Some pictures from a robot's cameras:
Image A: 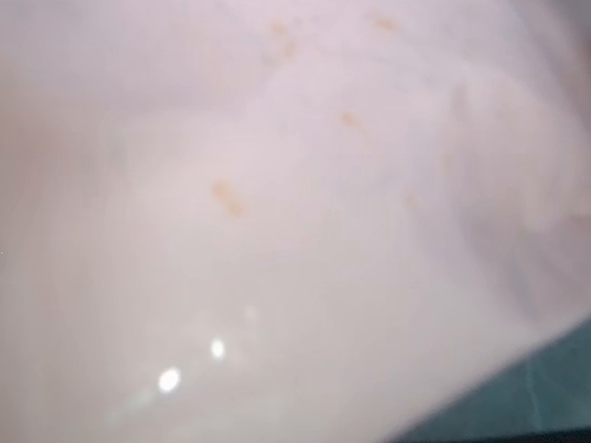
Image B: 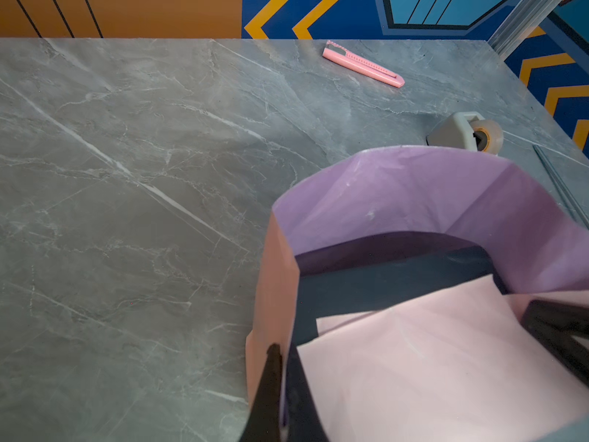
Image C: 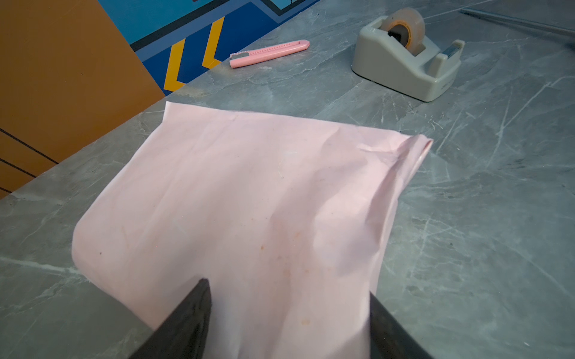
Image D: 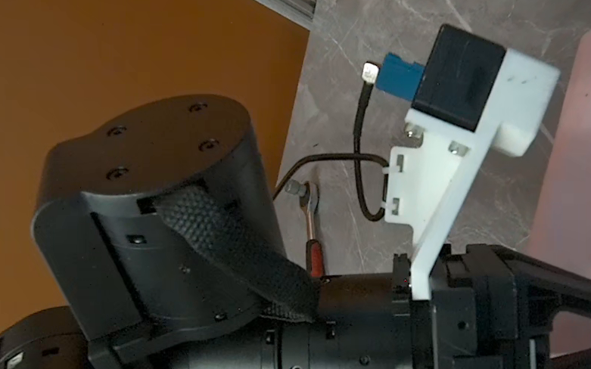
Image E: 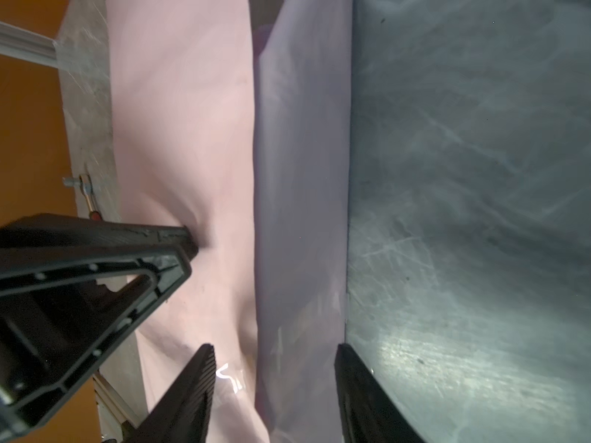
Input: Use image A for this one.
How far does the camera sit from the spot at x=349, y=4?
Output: 53 mm
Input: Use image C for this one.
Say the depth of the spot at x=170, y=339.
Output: 63 mm
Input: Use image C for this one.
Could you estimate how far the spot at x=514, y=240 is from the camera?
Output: 151 mm
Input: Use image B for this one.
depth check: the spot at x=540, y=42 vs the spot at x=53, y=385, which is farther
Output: the spot at x=540, y=42
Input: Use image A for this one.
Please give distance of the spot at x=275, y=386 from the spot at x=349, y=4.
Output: 41 mm
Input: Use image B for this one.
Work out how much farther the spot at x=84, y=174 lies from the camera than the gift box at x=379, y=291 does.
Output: 124 mm
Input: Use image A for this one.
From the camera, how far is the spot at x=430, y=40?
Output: 58 mm
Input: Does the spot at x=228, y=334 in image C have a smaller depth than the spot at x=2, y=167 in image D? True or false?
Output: true
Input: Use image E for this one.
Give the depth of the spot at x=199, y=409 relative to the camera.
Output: 78 mm
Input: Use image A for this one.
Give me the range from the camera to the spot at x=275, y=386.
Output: 54 mm
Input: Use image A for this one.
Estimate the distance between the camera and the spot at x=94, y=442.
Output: 48 mm
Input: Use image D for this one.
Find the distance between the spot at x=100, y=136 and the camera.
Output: 177 mm
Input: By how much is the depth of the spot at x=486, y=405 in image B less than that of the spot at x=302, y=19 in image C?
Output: 313 mm
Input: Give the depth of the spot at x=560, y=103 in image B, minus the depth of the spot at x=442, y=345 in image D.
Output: 374 mm
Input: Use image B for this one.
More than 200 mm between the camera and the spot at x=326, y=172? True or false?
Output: false
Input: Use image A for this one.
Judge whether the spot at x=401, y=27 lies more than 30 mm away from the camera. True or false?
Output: true
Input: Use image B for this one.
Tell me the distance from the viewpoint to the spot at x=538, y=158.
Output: 423 mm
